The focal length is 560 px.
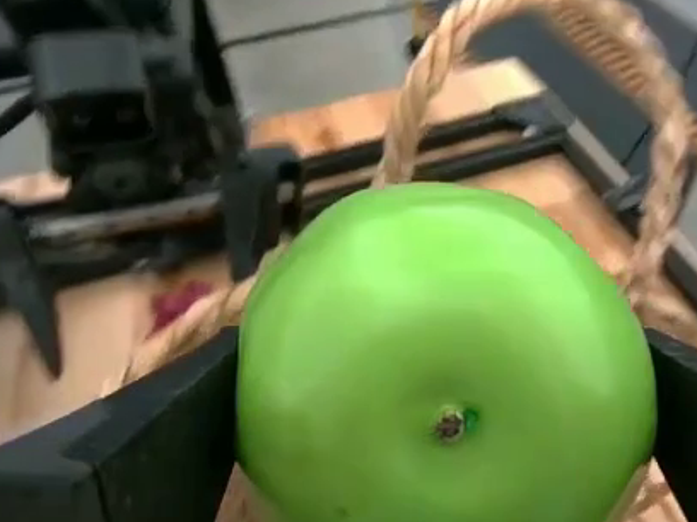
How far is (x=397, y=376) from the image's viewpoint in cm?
7.6

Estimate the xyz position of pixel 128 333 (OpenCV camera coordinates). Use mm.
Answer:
(-180, 60, 473)

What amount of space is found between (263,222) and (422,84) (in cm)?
15.3

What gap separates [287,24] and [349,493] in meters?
2.648

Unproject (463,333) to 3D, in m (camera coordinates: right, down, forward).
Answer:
(0.016, 0.010, 0.076)

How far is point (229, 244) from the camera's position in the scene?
28.7 centimetres

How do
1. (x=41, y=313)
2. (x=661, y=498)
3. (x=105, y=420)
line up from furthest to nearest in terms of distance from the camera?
(x=661, y=498)
(x=41, y=313)
(x=105, y=420)

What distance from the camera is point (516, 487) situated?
0.244ft

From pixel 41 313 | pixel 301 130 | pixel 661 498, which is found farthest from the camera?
pixel 301 130

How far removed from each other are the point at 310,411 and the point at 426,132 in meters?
0.530

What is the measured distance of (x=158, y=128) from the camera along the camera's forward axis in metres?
0.286

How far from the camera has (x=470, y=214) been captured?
8.7cm

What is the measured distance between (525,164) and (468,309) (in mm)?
508

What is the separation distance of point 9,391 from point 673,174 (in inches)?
18.90

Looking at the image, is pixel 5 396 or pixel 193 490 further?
pixel 5 396

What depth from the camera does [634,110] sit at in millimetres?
1820

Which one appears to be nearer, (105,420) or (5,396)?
(105,420)

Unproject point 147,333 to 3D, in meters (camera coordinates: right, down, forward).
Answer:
(-0.164, 0.060, 0.471)

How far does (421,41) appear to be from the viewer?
3.288 feet

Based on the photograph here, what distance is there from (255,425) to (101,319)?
44.7cm

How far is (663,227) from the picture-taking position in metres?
0.206

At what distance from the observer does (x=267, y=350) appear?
0.085m

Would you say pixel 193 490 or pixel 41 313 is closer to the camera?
pixel 193 490
